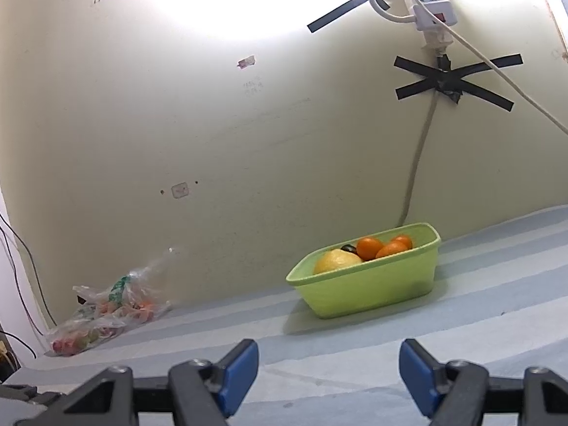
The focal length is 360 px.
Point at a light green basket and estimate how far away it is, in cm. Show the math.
Location: (402, 276)
Edges: (297, 289), (438, 254)
Span in the image = √((438 − 297)² + (289 − 254)²) = 145 px
Real span ≈ 15.4 cm
Distance = focal length × real span ÷ span in the image = 360 × 15.4 ÷ 145 = 38.2 cm
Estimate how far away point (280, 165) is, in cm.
60.7
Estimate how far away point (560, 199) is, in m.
0.554
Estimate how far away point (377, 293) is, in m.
0.382
